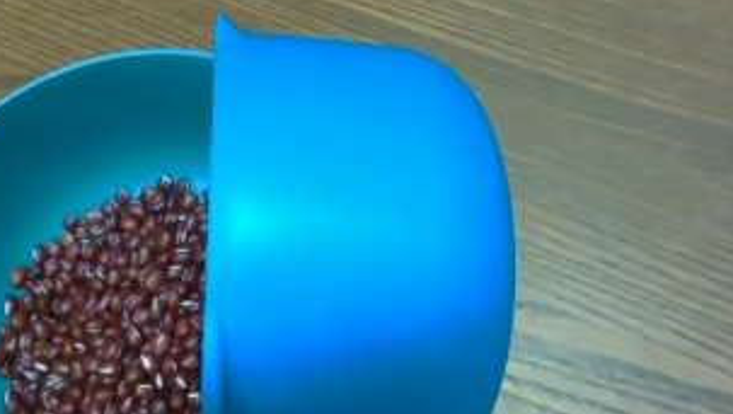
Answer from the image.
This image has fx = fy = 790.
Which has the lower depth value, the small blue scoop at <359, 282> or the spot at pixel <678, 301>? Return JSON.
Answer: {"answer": "small blue scoop at <359, 282>"}
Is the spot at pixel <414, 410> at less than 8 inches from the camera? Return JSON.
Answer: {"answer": true}
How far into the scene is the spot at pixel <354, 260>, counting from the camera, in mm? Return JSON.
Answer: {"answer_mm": 100}
